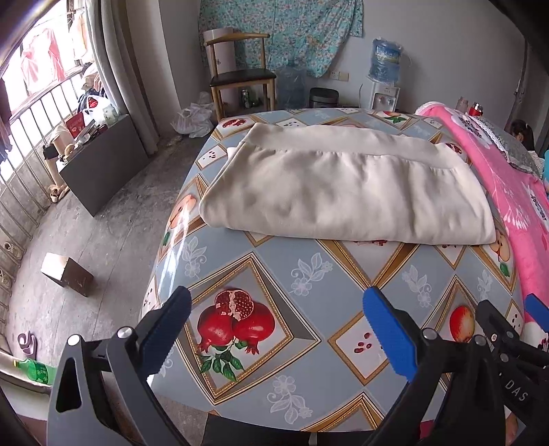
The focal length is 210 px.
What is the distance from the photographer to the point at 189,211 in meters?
0.307

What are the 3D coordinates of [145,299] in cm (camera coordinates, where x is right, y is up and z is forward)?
(-18.4, -9.8, 25.1)

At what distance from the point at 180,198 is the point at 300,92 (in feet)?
5.136

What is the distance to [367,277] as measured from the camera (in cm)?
22.6

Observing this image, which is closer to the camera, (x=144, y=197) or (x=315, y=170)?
(x=315, y=170)

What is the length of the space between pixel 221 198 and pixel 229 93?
1601mm

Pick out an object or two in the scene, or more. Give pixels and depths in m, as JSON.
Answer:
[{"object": "table", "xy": [309, 285], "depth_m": 0.226}, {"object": "cream garment", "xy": [347, 192], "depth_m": 0.273}]

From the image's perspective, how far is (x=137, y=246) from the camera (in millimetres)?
826

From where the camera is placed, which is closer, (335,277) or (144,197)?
(335,277)

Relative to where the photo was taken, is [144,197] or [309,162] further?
[144,197]

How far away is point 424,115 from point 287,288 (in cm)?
81.5

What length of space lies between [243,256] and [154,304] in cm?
13.4

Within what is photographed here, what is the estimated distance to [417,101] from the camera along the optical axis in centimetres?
135.6

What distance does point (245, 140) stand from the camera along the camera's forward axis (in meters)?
0.339

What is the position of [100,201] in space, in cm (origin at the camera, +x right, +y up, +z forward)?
(-107.8, 18.1, 96.5)

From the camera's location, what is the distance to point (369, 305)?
10.2cm

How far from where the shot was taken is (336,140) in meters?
0.336

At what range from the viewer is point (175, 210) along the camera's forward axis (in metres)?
0.338
